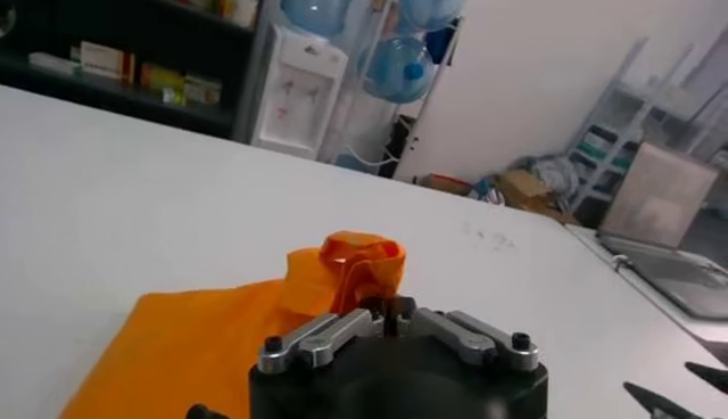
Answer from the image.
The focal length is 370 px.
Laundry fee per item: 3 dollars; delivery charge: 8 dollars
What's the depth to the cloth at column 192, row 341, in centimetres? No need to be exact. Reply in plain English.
From the viewpoint of this photo, the cloth at column 192, row 341 is 28 centimeters away.

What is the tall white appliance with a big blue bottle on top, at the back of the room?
A water dispenser

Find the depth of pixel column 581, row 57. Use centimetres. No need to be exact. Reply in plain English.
Measured from the camera, pixel column 581, row 57 is 221 centimeters away.

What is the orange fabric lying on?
The orange fabric is lying on the white table.

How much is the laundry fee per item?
3 dollars

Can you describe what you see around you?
My gripper is over a white table, at a bunched-up part of an orange cloth. Behind the table are a dark shelf with small boxes, a water dispenser and a rack of large blue water bottles. To the right there is an open laptop, with shelving and some clutter behind it.

